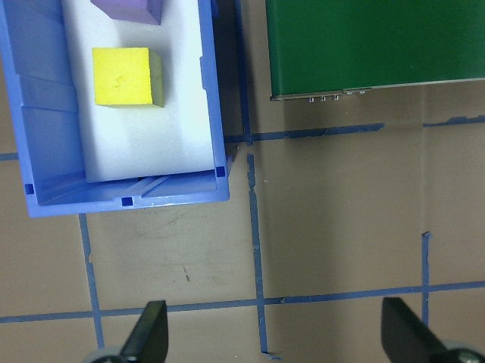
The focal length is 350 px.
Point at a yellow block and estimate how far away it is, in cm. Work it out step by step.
Location: (125, 76)
Edges: (93, 77), (162, 77)
Size in the image = 162 − 93 = 69 px
Actual size ≈ 7.7 cm
Distance = focal length × actual size / size in the image = 350 × 7.7 / 69 = 39.1 cm
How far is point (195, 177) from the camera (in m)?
0.441
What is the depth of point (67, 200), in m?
0.367
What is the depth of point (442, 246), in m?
0.493
